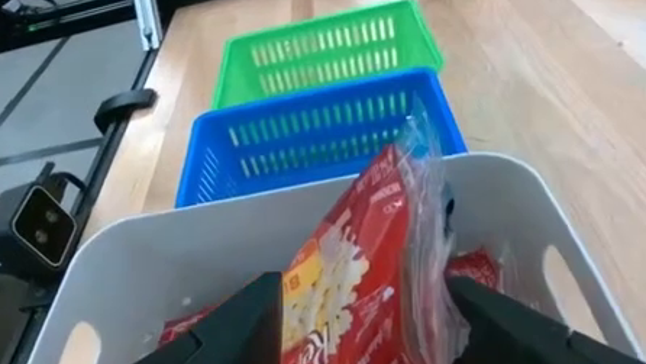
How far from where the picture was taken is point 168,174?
37.0 cm

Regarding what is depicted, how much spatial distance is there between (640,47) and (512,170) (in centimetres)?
26.0

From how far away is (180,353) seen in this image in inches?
2.56

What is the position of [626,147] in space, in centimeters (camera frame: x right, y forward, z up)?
(18.7, 29.2, 2.1)

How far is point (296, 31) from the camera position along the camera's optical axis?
38.9cm

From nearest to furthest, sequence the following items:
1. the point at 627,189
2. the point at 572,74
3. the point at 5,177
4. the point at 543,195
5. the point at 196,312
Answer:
the point at 543,195 < the point at 196,312 < the point at 627,189 < the point at 572,74 < the point at 5,177

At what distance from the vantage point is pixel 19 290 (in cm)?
56.8

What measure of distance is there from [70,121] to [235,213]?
2416 mm

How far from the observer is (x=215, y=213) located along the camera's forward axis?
0.682 feet

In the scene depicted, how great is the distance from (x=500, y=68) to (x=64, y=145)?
2.185 meters

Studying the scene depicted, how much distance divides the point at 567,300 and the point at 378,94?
0.563ft

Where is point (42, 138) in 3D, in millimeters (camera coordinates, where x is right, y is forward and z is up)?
(-1341, 2227, 206)

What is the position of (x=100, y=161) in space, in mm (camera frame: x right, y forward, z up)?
(-193, 404, 17)

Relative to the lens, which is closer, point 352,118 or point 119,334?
point 119,334

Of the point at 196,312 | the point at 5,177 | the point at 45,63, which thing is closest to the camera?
the point at 196,312

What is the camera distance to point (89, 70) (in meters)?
2.675

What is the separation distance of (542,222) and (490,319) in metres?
0.110

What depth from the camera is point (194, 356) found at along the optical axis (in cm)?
6.4

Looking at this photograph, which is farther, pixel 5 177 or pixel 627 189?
pixel 5 177

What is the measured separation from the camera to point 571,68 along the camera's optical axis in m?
0.362

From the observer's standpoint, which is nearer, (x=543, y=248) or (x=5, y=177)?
(x=543, y=248)

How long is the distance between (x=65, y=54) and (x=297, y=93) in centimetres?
315.4

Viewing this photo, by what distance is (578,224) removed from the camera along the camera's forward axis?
258 mm
